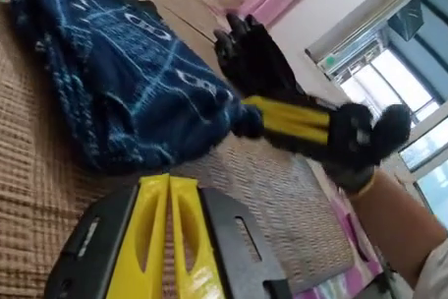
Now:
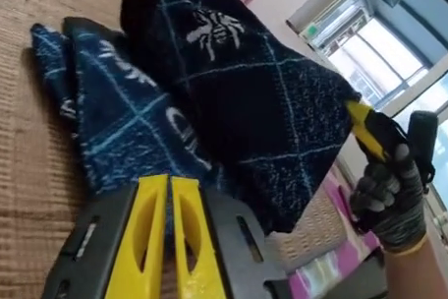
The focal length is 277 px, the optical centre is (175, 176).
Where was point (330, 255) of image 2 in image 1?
[339, 277]
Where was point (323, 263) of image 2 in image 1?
[335, 283]
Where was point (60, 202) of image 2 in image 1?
hidden
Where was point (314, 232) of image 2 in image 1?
[328, 255]
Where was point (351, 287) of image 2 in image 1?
out of view
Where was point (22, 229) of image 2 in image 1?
hidden
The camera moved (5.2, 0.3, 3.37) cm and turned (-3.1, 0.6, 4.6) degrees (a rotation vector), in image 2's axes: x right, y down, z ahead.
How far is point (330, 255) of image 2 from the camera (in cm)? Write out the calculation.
In image 1: (339, 277)
Lens distortion: too large to triangulate
Depth by eye ≈ 44.6 cm
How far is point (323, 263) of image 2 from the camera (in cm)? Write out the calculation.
In image 1: (335, 283)
Lens distortion: too large to triangulate
Depth by eye ≈ 41.1 cm
